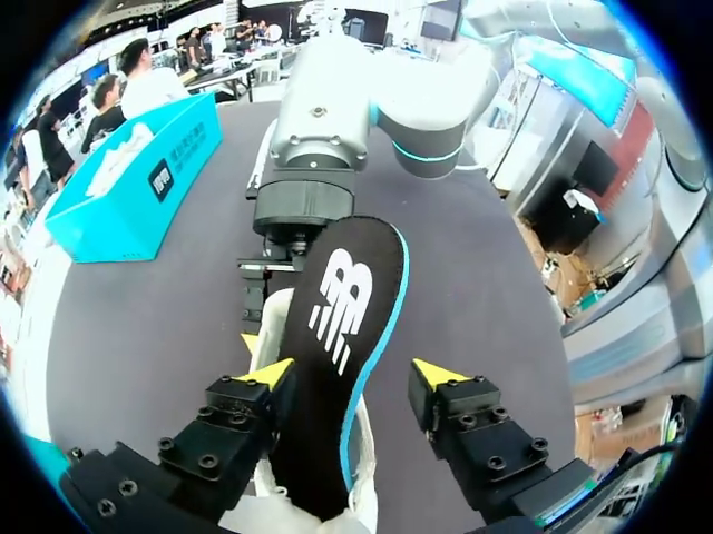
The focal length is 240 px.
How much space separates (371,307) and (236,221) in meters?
0.297

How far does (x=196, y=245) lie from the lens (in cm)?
28.4

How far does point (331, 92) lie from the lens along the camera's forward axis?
168 millimetres

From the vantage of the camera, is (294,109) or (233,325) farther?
(233,325)

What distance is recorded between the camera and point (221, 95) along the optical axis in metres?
1.447

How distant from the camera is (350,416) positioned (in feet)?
0.296

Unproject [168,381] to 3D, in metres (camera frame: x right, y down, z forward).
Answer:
(-0.213, 0.125, 0.186)

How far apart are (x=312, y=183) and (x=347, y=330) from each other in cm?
8.2

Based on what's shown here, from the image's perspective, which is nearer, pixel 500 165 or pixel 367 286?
pixel 367 286

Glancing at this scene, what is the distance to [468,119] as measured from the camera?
0.203 metres

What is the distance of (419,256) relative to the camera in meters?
0.317

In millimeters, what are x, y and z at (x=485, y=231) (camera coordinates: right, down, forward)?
(229, -71, 365)

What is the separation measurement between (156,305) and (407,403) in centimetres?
33.0

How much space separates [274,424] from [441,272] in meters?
0.283

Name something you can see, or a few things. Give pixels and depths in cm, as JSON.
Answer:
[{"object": "black insole", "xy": [335, 335], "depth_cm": 10.5}]

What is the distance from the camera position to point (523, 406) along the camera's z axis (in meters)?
0.212

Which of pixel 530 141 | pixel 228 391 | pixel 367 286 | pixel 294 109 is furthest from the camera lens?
pixel 530 141

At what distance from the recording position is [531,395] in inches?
8.66
